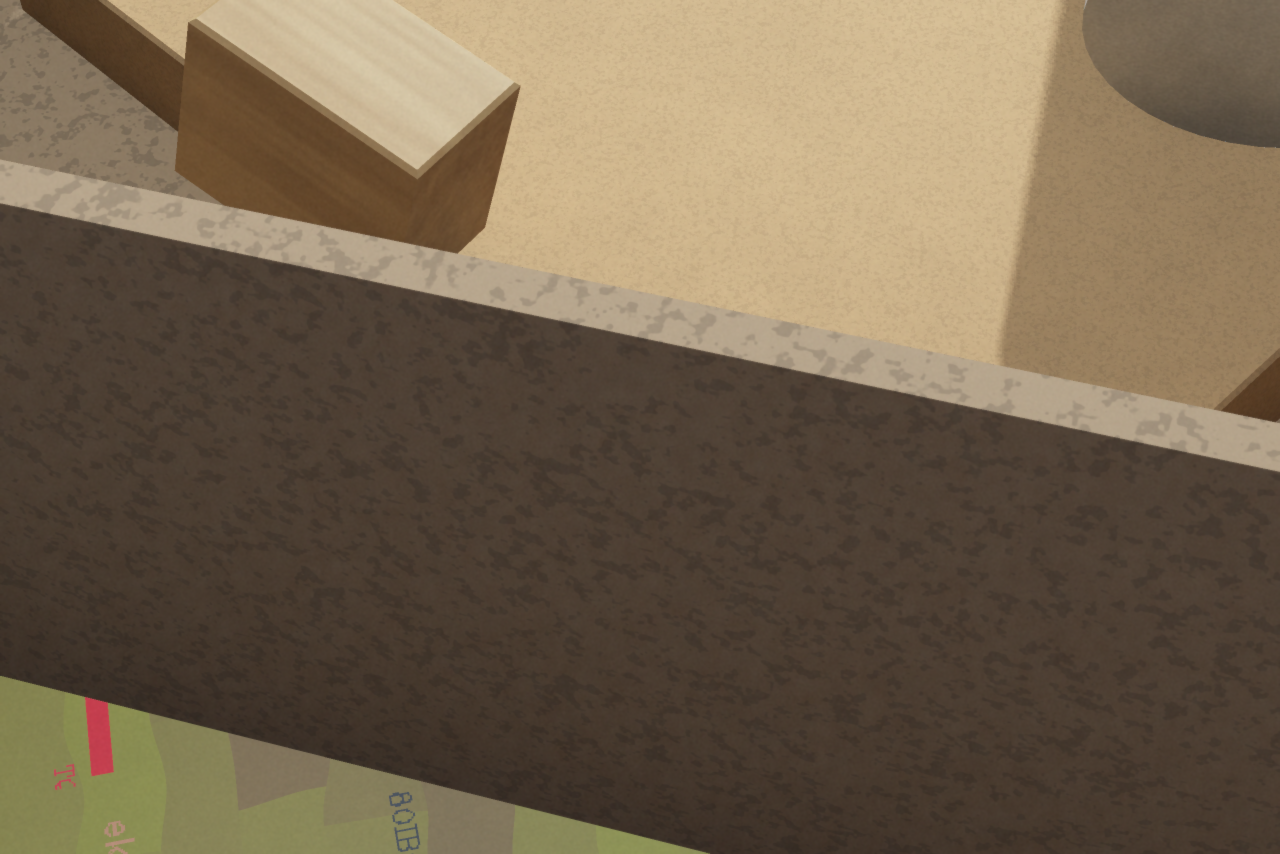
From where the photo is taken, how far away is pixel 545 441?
31.1 centimetres

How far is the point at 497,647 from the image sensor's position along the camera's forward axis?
353mm

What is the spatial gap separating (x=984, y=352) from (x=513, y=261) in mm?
81

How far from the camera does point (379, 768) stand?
15.41 inches

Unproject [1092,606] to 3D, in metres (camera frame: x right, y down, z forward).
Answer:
(0.056, 0.022, 0.304)

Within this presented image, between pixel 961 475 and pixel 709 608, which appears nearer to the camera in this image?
pixel 961 475

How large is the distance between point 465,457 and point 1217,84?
171 millimetres

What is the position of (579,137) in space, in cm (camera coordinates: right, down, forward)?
(-1.1, -5.2, 44.1)

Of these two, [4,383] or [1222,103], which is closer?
[4,383]

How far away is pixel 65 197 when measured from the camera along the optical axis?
1.002 ft

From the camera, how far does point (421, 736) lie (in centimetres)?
37.9

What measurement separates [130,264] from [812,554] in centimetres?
9.3

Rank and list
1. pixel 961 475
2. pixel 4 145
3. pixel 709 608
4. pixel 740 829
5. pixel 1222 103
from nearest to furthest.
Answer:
pixel 961 475 < pixel 709 608 < pixel 740 829 < pixel 1222 103 < pixel 4 145

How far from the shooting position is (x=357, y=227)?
1.279ft

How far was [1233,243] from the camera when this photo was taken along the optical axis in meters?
0.42

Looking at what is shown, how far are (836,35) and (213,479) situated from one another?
6.67 inches

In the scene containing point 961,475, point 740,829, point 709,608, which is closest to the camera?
point 961,475

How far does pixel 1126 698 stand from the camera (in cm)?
31.7

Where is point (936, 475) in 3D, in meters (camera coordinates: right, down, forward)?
(0.035, 0.006, 0.293)

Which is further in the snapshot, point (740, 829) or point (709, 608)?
point (740, 829)

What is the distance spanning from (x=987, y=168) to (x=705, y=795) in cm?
13.0

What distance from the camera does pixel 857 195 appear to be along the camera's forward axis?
16.95 inches

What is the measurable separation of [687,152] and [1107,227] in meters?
0.07
